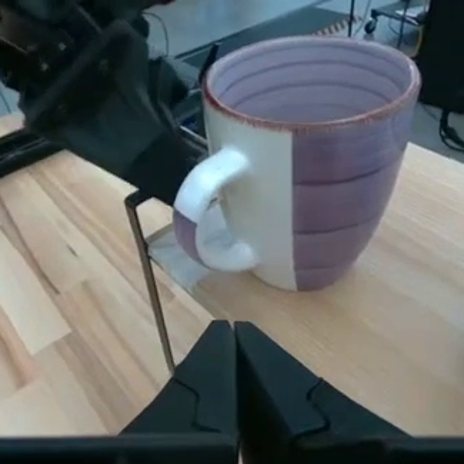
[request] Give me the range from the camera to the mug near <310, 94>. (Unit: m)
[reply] 0.224 meters
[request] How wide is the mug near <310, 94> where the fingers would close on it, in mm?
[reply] 82 millimeters
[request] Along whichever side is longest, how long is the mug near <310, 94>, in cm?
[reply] 11.8 centimeters
